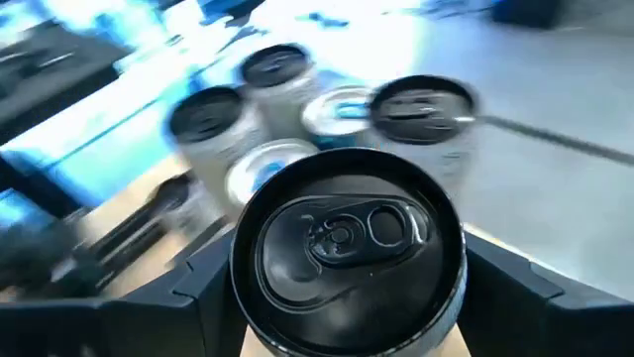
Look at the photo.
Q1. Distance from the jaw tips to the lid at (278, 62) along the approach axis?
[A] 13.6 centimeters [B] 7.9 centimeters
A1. A

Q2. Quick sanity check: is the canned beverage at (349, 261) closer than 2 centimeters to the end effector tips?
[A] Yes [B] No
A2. B

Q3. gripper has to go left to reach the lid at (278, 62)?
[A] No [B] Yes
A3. B

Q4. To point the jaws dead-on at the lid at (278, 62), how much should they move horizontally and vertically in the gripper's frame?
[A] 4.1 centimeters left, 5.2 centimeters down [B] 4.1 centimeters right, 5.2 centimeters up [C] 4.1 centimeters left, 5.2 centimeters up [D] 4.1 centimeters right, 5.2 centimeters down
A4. C

